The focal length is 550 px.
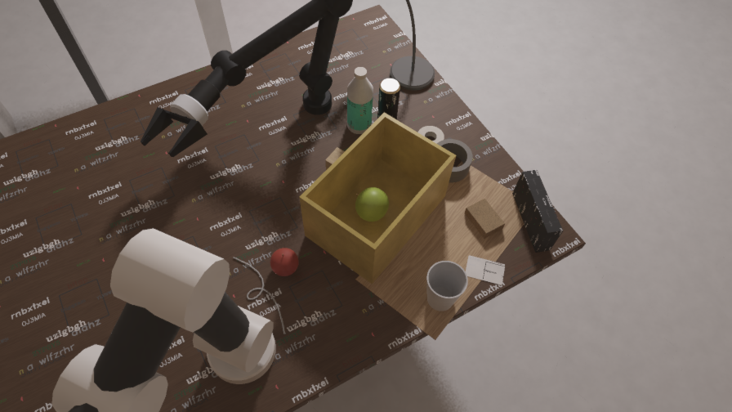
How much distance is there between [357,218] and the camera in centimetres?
133.3

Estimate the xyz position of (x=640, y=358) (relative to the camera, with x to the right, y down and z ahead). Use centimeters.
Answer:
(93.8, 52.0, 188.6)

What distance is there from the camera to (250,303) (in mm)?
1217

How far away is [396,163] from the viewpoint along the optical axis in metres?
1.393

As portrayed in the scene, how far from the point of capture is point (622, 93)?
8.311ft

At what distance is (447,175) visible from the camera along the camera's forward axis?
126.8 cm

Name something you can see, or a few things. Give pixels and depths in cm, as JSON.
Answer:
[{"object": "bottle", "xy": [359, 102], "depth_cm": 137.1}, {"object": "box", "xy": [484, 218], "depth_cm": 131.5}, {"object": "cup", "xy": [445, 284], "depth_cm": 123.4}, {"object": "can", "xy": [389, 97], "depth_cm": 139.0}]

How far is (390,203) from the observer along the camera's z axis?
1359 mm

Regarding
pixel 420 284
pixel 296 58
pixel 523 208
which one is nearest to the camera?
pixel 420 284

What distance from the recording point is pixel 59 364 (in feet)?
3.730

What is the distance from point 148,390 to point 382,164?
0.813 metres

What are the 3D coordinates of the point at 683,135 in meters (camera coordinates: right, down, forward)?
(1.385, -0.308, 2.412)

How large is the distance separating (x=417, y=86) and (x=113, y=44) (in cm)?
176.4

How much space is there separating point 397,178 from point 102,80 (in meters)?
1.748

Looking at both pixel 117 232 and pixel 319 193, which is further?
pixel 117 232

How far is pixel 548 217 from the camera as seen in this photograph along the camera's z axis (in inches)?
48.81

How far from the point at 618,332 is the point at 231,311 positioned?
1.532 metres

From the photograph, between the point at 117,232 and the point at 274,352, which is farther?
the point at 117,232
